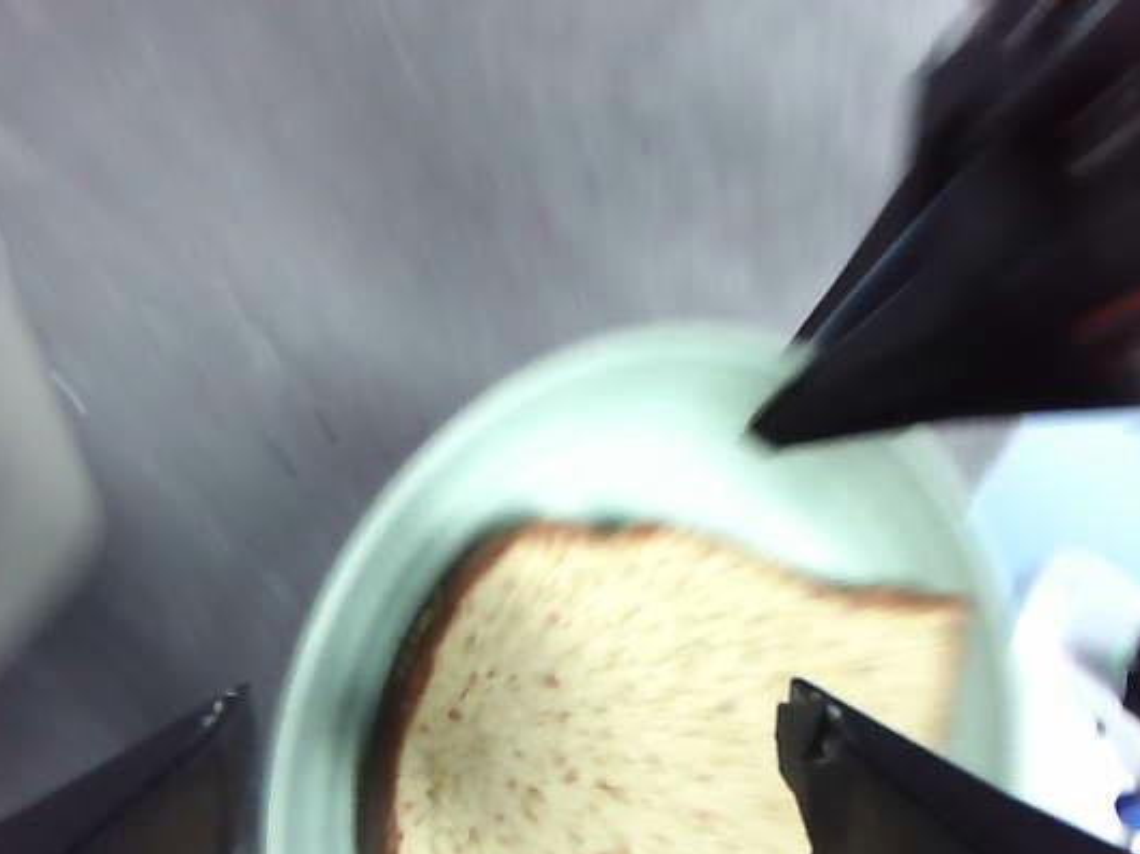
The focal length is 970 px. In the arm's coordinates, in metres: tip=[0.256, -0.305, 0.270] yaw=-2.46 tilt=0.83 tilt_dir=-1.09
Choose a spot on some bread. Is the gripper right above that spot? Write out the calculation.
Bread: pixel (654, 777)
Spot straight below the gripper: (433, 850)
Offset right in the image ≈ 0.049 m
Offset up in the image ≈ 0.016 m
Image right, in the arm's axes = (cos(yaw), sin(yaw)) = (cos(-2.46), sin(-2.46)) = (-0.777, -0.630)
Image up, in the arm's axes = (-sin(yaw), cos(yaw)) = (0.630, -0.777)
Move = offset right · image right + offset up · image up = 0.049 · (-0.777, -0.630) + 0.016 · (0.630, -0.777) = (-0.028, -0.043) m
Target = tip + move = (0.256, -0.305) + (-0.028, -0.043) = (0.228, -0.348) m
Length of the move = √((-0.028)² + (-0.043)²) = 0.051 m
Lined up (within 0.02 m)? 0.051 ≥ 0.02, so no
